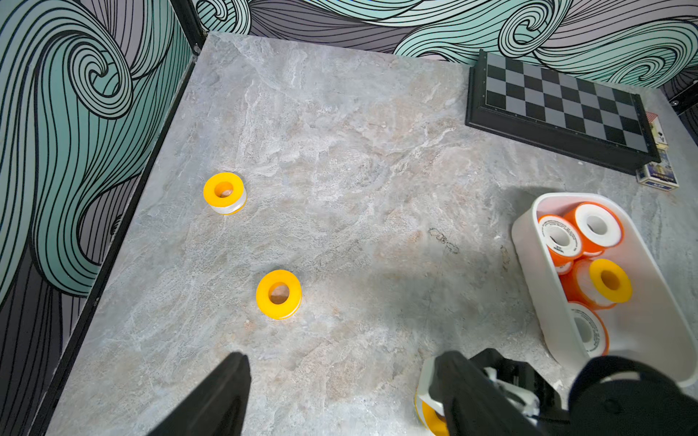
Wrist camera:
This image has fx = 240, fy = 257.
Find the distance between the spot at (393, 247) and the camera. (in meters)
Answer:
The depth is 0.389 meters.
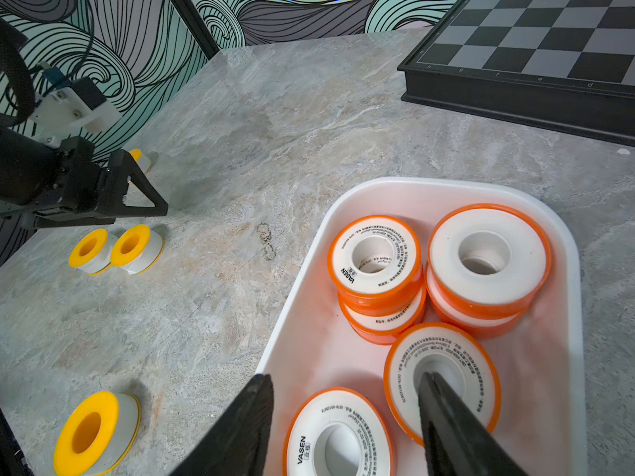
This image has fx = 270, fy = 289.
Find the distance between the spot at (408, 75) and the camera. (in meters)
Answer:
The depth is 0.328 meters.
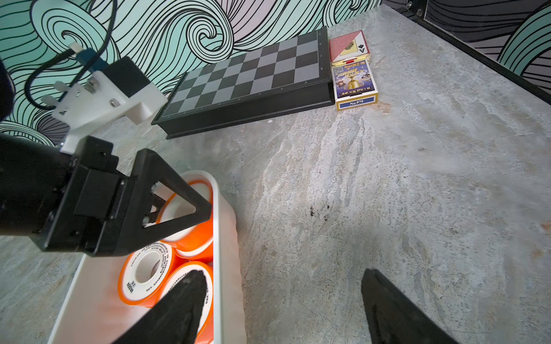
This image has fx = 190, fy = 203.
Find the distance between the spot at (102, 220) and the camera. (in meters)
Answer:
The depth is 0.129 meters.
